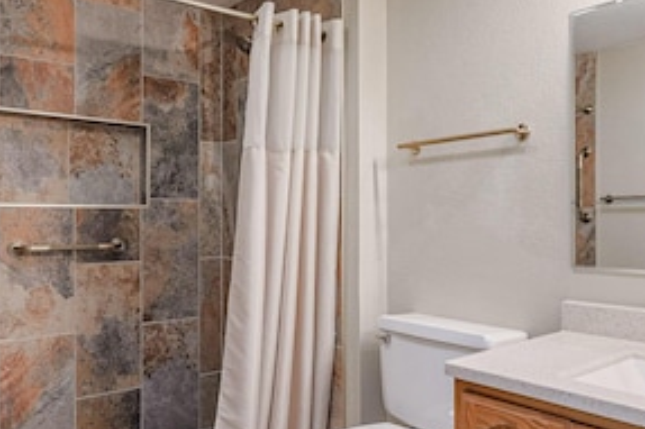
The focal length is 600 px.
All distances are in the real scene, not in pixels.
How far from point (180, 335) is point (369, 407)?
1.15 metres

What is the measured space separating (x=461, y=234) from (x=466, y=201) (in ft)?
0.39

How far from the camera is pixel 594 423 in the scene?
3.86 ft

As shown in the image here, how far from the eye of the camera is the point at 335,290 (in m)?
2.42

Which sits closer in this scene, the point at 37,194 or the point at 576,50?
the point at 576,50

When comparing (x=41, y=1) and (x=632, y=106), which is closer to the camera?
(x=632, y=106)

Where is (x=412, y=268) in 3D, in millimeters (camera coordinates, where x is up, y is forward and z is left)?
(-207, 2283, -353)

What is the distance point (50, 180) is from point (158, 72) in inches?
28.4

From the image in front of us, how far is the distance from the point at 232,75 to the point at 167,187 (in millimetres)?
669

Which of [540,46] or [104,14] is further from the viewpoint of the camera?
[104,14]

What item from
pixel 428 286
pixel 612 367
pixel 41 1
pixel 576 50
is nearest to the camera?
pixel 612 367

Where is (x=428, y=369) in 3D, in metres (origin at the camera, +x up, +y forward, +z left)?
(-0.52, 1.98, -0.36)

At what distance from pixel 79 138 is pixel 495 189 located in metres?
1.88

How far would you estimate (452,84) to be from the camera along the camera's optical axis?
2124 mm

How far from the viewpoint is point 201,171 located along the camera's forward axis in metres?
3.14

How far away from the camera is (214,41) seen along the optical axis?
317cm

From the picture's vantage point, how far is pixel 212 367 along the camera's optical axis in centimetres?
316

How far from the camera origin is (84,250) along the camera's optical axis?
2.79 m

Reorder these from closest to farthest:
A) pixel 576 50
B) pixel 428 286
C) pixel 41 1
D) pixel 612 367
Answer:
1. pixel 612 367
2. pixel 576 50
3. pixel 428 286
4. pixel 41 1

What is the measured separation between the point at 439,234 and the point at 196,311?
1482 mm

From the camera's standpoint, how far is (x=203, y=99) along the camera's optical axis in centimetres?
313

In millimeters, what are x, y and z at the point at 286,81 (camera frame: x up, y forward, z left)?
(502, 2294, 127)

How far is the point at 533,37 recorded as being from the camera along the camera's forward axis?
186 cm
